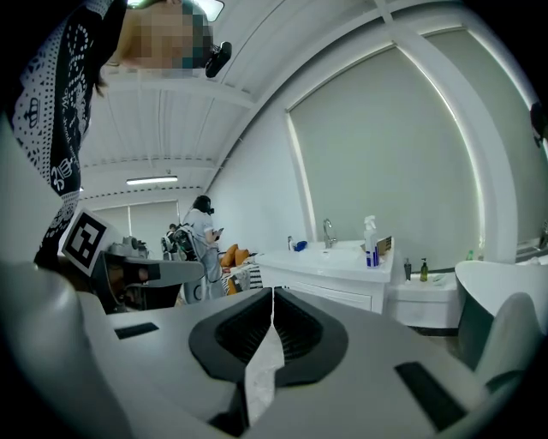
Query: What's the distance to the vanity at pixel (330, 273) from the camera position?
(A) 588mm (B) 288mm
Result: A
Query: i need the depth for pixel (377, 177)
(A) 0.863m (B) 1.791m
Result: A
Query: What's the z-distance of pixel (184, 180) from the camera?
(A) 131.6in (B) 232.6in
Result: A
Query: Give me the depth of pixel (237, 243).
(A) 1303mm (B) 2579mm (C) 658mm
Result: B
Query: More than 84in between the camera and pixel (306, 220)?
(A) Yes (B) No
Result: B
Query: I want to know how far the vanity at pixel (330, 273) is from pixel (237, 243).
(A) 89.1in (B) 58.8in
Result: A
